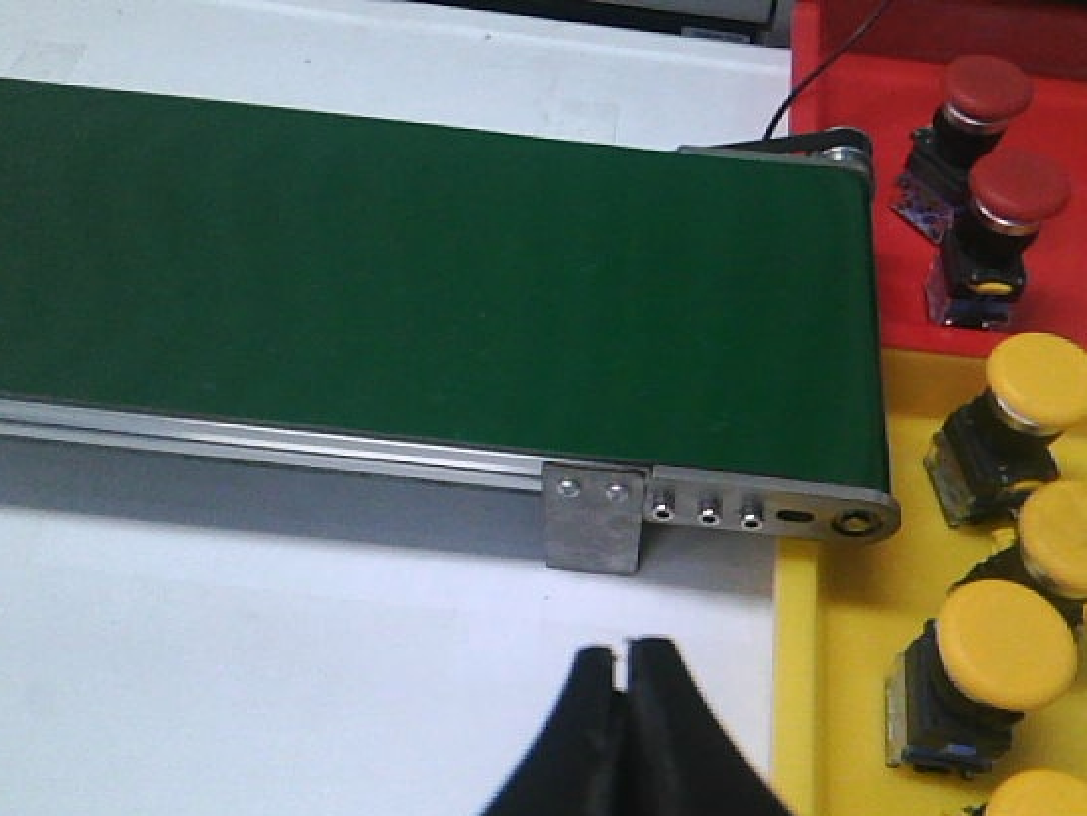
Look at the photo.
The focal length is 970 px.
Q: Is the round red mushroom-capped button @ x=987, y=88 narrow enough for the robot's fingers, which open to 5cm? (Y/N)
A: Y
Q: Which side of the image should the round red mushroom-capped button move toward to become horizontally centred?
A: left
